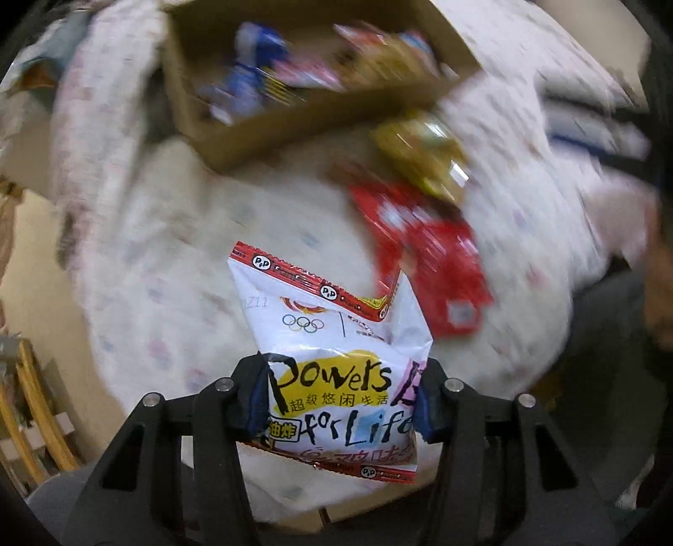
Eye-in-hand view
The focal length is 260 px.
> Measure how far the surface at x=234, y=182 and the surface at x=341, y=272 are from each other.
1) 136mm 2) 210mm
1
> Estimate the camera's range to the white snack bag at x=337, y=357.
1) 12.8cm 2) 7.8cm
2
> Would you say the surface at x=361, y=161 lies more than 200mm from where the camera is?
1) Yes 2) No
1
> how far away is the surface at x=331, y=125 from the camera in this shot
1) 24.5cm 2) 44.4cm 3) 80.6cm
1
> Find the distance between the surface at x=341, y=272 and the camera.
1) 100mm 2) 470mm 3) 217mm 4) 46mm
3
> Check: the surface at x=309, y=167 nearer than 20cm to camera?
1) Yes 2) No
2
